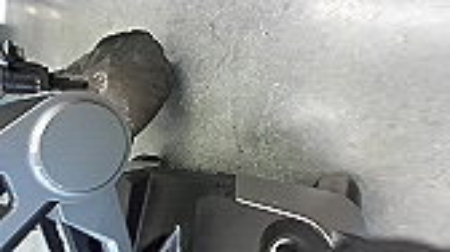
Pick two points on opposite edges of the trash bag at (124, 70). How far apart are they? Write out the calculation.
Actual size ~ 22.9 cm
Endpoints: (94, 48), (164, 101)
Apparent size = sqrt((164 - 94)**2 + (101 - 48)**2) = 88 px
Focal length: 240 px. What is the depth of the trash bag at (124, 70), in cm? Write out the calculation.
Depth = focal length * actual size / apparent size = 240 * 22.9 / 88 = 62.5 cm
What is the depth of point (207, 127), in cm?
73.8
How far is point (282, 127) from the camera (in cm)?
61.0
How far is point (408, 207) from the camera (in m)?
0.463
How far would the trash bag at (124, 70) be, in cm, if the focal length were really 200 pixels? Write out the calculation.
Depth = focal length * actual size / apparent size = 200 * 22.9 / 88 = 52.0 cm
